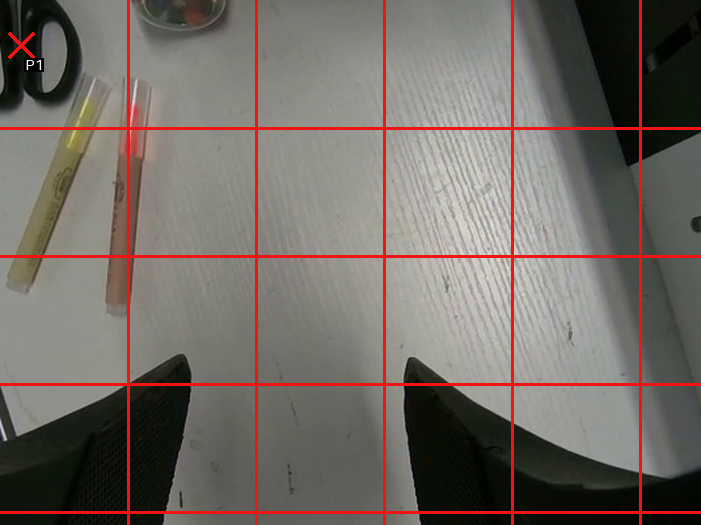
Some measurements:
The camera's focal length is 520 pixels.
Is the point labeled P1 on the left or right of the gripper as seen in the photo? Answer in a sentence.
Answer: I'd say left.
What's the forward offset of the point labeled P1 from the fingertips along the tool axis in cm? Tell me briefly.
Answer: Around 19.1 cm to go.
